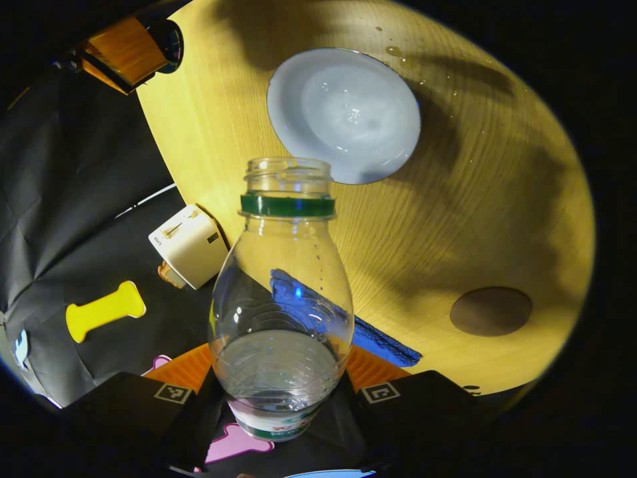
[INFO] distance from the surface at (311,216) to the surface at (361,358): 9 cm
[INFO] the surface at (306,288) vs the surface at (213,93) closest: the surface at (306,288)
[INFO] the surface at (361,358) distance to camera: 10 cm
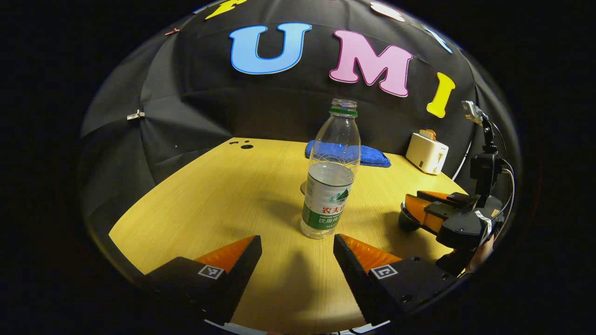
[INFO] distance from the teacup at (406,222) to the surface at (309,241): 19 cm
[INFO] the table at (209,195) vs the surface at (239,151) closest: the table at (209,195)
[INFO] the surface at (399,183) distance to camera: 41 cm
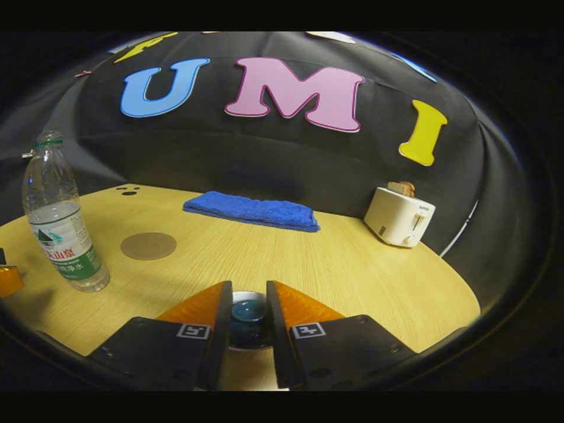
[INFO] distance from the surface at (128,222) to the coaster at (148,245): 13 cm
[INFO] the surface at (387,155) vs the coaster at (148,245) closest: the coaster at (148,245)
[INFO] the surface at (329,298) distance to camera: 24 cm
